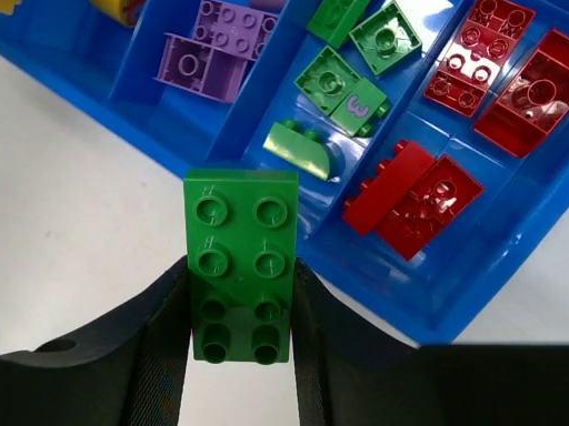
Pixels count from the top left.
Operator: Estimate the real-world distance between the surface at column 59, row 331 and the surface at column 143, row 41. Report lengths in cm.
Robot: 29.7
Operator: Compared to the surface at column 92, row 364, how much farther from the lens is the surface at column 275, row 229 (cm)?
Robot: 6.2
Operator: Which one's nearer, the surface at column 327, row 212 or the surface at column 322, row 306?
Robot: surface at column 322, row 306
